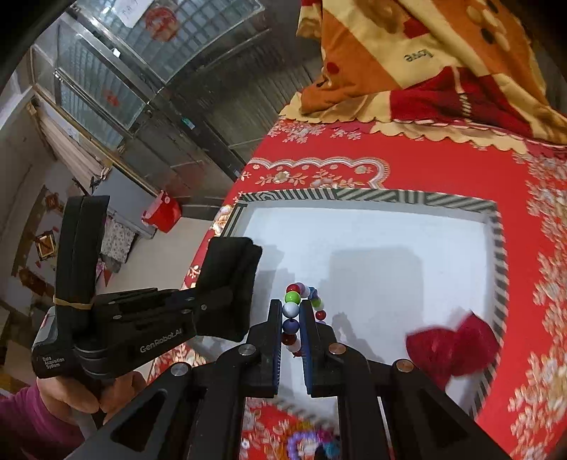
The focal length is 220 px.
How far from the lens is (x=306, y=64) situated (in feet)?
1.586

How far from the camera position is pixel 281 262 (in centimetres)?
26.8

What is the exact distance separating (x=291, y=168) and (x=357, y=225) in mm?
171

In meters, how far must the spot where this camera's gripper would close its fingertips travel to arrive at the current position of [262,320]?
0.127

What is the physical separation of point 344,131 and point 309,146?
69 mm

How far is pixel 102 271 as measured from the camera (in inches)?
124.61

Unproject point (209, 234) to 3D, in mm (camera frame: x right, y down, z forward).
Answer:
(-128, -29, 350)

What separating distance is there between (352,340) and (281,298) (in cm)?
9.4

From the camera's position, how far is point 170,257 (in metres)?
1.973

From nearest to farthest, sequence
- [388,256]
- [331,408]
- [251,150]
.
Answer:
1. [331,408]
2. [388,256]
3. [251,150]

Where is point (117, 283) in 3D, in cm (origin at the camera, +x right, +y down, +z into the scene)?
(-253.9, 48.1, 256.2)

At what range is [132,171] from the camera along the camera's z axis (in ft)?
6.354

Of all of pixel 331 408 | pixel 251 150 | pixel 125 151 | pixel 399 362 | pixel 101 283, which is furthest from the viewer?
pixel 101 283

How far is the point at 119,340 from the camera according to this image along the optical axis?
8.6cm

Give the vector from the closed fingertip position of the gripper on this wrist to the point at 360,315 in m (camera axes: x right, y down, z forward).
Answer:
(0.070, 0.025, 0.066)

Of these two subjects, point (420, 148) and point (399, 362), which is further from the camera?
point (420, 148)

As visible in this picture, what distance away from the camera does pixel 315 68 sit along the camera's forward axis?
488 millimetres

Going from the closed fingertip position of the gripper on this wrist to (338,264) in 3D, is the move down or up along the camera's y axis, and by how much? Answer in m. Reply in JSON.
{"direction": "up", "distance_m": 0.022}

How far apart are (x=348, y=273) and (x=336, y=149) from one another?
0.213 m

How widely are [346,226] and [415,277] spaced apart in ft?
0.324

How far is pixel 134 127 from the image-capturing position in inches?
41.56

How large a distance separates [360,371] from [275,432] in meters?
0.197

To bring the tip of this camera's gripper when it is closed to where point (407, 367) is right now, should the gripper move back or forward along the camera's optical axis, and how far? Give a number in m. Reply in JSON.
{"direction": "back", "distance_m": 0.070}

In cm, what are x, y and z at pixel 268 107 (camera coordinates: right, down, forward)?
(-6.8, -56.0, 71.5)

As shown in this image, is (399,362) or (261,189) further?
(261,189)

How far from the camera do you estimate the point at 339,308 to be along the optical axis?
20.9 centimetres
